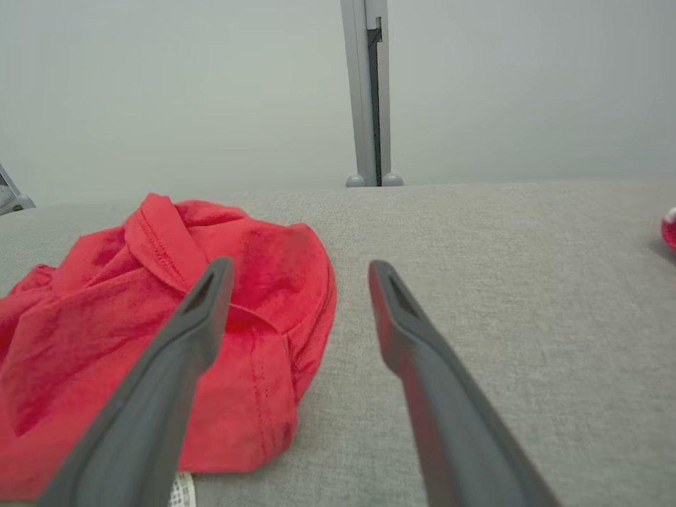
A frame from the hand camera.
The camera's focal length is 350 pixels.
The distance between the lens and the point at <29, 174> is 86 centimeters.
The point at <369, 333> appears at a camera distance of 21 centimeters.
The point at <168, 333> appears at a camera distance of 8 centimeters.
